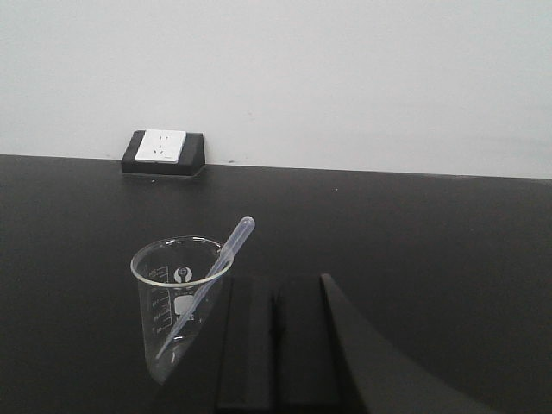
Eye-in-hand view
When you look at this picture and think about how far things are from the camera, which would you say is nearer, pixel 157,318 or pixel 366,192? Pixel 157,318
Could you check which is nearer to the camera, pixel 465,80 or pixel 95,157? Pixel 465,80
What's the range from the camera to pixel 139,86? Round it. 86 cm
How far is pixel 157,318 to pixel 64,59? Round it. 73 cm
Give an estimate of the distance between pixel 385,76 and pixel 366,192. Round it. 23 cm
Estimate how far from the lens pixel 385,76 is. Round it. 80 cm
